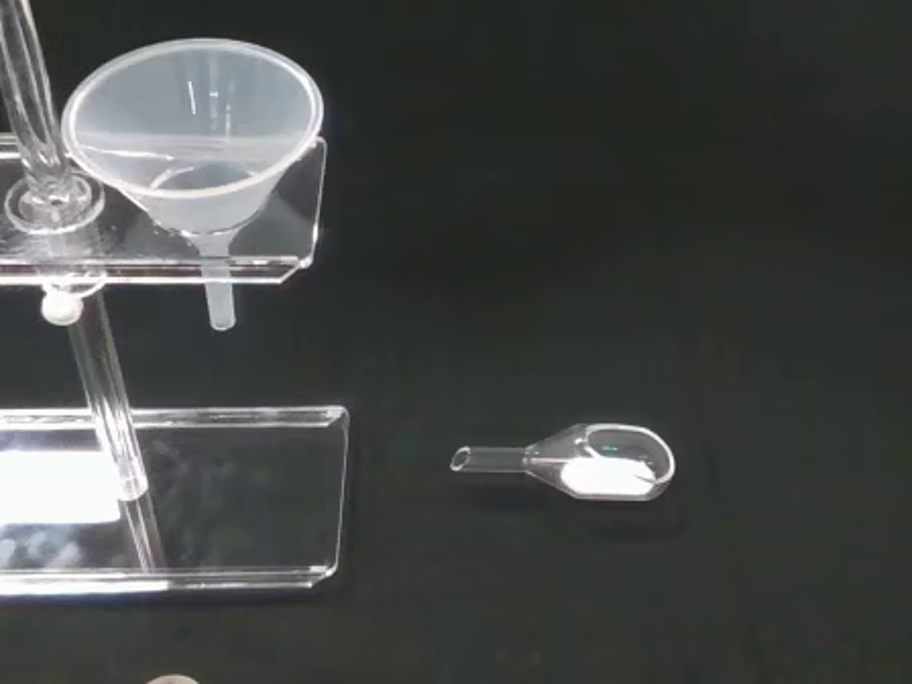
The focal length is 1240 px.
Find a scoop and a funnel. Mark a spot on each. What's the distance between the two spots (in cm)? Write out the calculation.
Scoop: pixel (581, 465), depth ≈ 59.8 cm
Funnel: pixel (196, 139), depth ≈ 48.5 cm
Offset across the image ≈ 21.9 cm
Depth offset = 59.8 - 48.5 = 11.3 cm
Total distance = √(offset across the image² + depth offset²) = √(21.9² + 11.3²) = 24.6 cm
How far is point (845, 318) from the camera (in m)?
0.691
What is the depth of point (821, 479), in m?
0.607
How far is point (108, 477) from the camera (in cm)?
59.2
